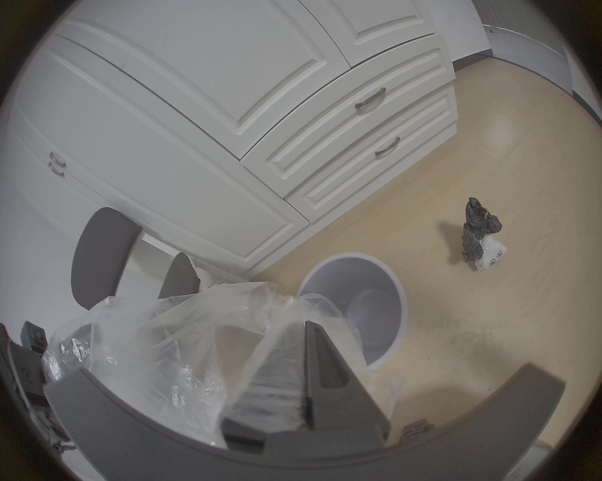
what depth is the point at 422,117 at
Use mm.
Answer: It's roughly 395 mm from the lens.
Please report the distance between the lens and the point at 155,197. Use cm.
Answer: The depth is 40.5 cm.
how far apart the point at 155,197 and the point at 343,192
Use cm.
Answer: My estimate is 65.3 cm.
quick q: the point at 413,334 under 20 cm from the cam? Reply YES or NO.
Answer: NO
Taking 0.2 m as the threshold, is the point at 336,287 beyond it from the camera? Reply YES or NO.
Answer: YES
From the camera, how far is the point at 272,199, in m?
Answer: Somewhere near 0.533 m.
